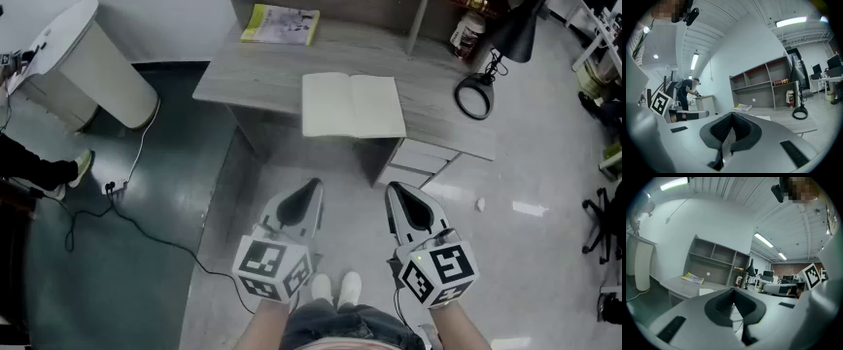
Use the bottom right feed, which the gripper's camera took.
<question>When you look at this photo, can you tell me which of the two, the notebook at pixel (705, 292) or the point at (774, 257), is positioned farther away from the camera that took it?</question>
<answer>I think the point at (774, 257).</answer>
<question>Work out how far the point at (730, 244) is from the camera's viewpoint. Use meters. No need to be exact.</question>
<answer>0.85 meters.</answer>
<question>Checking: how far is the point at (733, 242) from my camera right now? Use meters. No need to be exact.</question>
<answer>Around 0.87 meters.</answer>
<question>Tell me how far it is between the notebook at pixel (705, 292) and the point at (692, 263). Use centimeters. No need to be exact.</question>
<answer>Around 51 centimeters, point to point.</answer>
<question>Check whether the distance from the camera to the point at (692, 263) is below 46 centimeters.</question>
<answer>no</answer>
